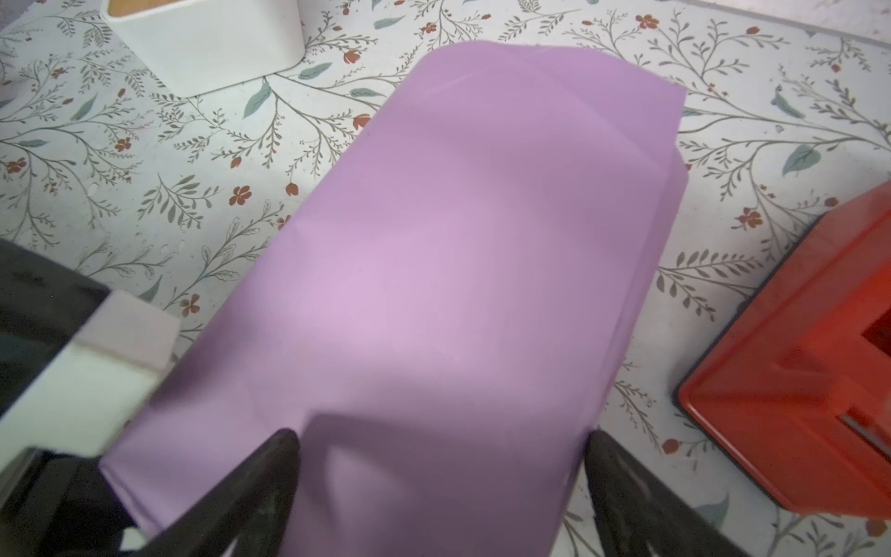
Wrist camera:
Along where the gripper points, the separation between its tips and the wrapping paper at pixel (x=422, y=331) is 0.022 meters.
Along where the gripper points, the separation between its tips and the red tape dispenser is 0.021 meters.
The side of the gripper that the red tape dispenser is on is the right.
The in-plane displacement between the gripper axis and the wrapping paper amounts to 0.007 meters left and 0.025 meters up.
In the wrist camera image, the vertical offset of the red tape dispenser from the gripper's pointing line is 0.002 meters up.
